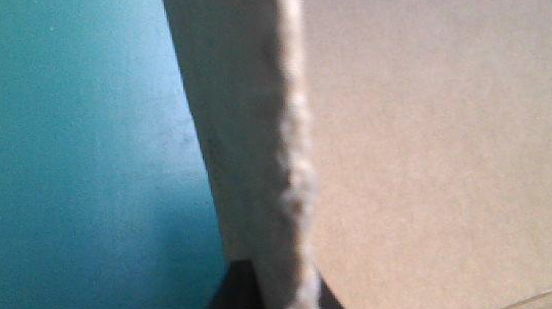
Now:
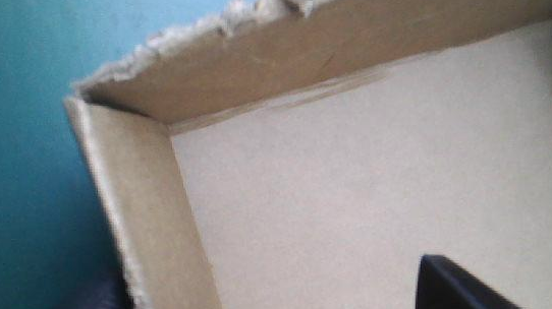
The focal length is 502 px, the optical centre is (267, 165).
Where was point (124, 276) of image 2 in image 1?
on the gripper
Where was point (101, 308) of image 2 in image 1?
on the gripper
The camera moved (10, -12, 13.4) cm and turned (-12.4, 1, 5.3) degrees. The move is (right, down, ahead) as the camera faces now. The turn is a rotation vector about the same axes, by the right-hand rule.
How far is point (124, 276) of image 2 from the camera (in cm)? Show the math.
Same point in image 1: it moves with the camera, so can't triangulate
Depth ≈ 11.1 cm
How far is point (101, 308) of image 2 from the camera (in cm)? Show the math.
Same point in image 1: it moves with the camera, so can't triangulate
Depth ≈ 10.0 cm
